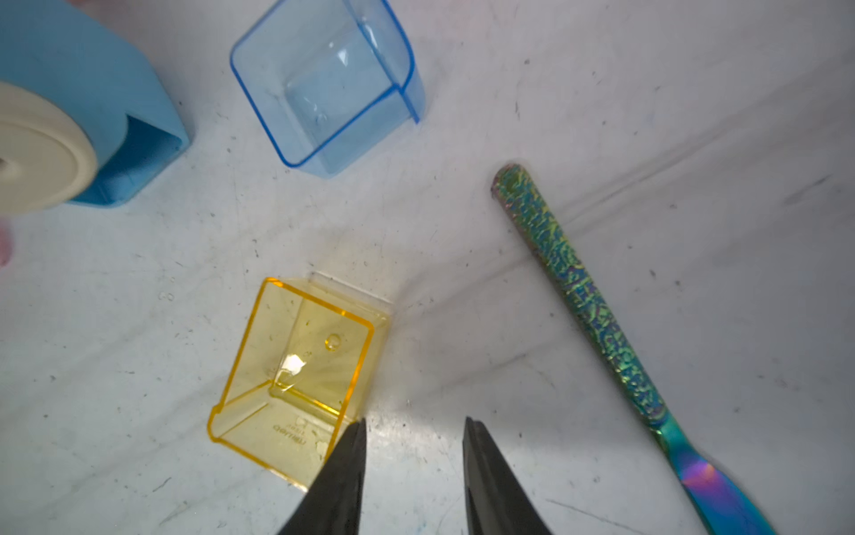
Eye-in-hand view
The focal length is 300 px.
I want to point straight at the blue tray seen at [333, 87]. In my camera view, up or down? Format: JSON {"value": "up"}
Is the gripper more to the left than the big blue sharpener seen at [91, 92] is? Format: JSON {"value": false}
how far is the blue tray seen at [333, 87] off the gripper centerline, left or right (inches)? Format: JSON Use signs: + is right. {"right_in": -1.5}
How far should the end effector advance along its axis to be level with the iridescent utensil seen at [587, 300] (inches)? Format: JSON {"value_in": 1.4}
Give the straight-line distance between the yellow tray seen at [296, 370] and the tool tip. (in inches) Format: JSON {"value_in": 2.7}
